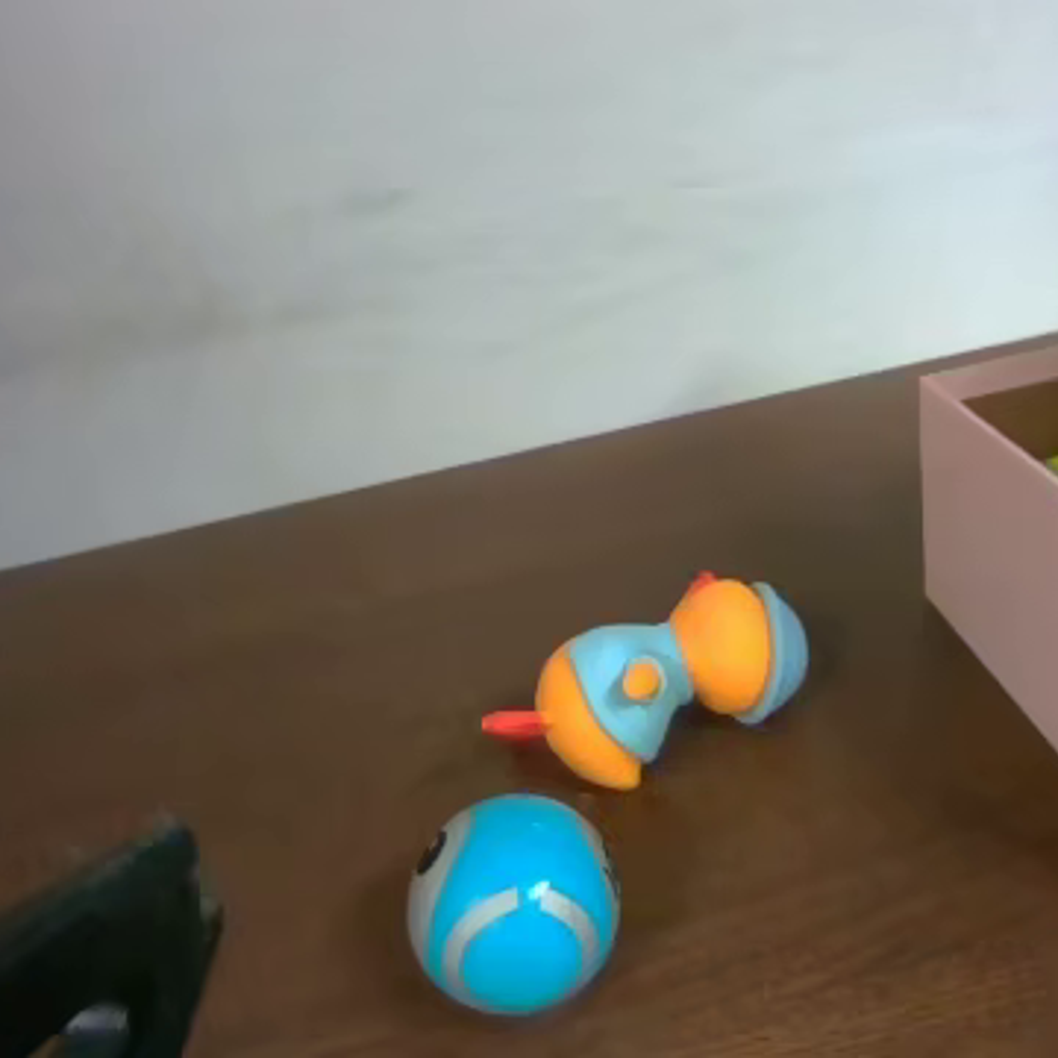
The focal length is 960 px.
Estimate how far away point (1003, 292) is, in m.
0.641
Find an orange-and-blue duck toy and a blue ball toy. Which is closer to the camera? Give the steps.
Orange-and-blue duck toy: at (718, 659), depth: about 34.6 cm
Blue ball toy: at (515, 886), depth: about 25.0 cm
Compare the depths: 25.0 < 34.6
Answer: blue ball toy
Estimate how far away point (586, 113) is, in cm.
54.2
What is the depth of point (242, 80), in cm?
50.3
